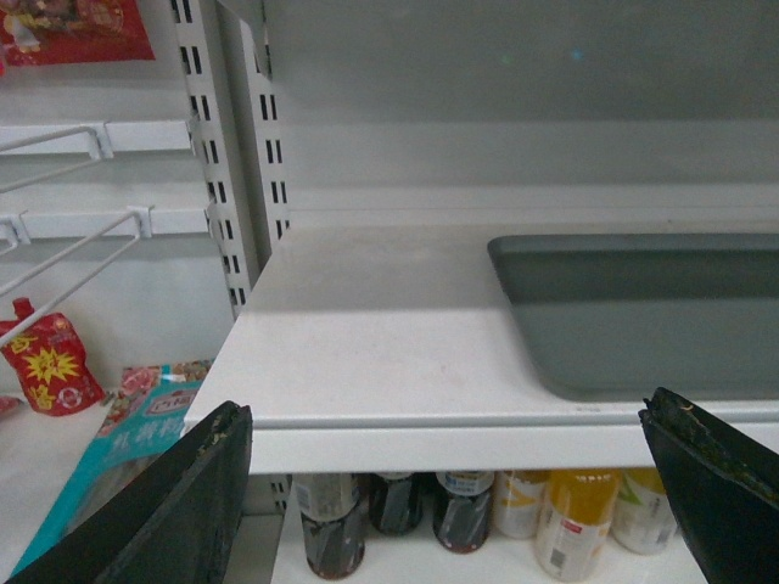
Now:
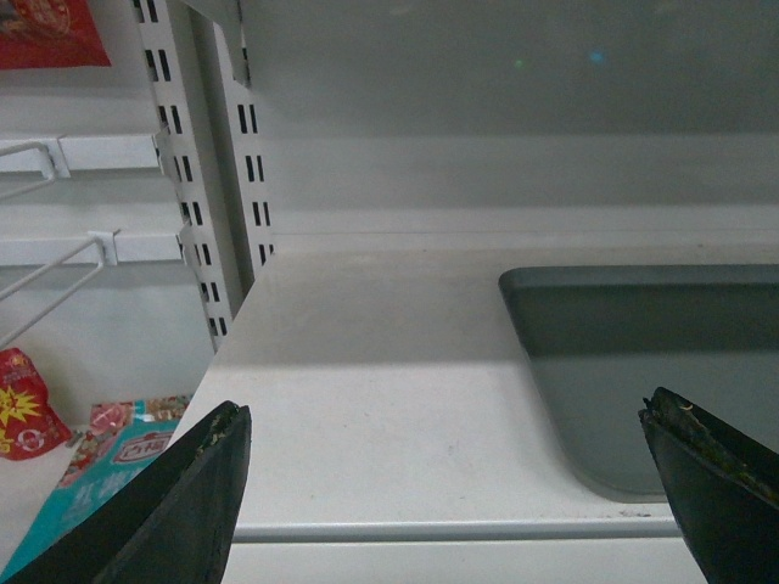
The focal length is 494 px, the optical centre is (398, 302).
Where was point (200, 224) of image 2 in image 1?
[224, 202]
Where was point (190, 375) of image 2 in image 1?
[212, 341]
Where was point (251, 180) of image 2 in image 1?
[270, 162]
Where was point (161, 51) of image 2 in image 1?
[194, 48]
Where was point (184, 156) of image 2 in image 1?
[211, 140]
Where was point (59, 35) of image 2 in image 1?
[112, 34]
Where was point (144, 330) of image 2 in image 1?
[171, 299]
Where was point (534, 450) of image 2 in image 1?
[511, 368]
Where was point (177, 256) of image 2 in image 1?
[204, 228]
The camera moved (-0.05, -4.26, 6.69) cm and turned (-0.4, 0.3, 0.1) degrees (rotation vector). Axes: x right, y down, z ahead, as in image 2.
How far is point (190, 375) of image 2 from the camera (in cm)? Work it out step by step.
In image 1: (212, 341)
Lens distortion: small
Without the rotation = (212, 341) rotated by (0.4, -0.3, -0.1) degrees = (209, 338)
Shift in y = 338 - 375 = -37 px
Pixels from centre = 338 - 302 = 36 px
Depth = (focal length × move down - pixels from centre × move ahead) / shift = (494 × (-4.26) - 36 × 6.69) / (-37) = (-2104.44 - 240.84) / (-37) = -2345.28 / (-37) = 63.4 cm
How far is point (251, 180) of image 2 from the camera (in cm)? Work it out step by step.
In image 1: (270, 162)
Lens distortion: small
Without the rotation = (270, 162) rotated by (0.4, -0.3, -0.1) degrees = (267, 158)
Shift in y = 158 - 180 = -22 px
Pixels from centre = 158 - 302 = -144 px
Depth = (focal length × move down - pixels from centre × move ahead) / shift = (494 × (-4.26) - (-144) × 6.69) / (-22) = (-2104.44 - (-963.36)) / (-22) = -1141.08 / (-22) = 51.9 cm
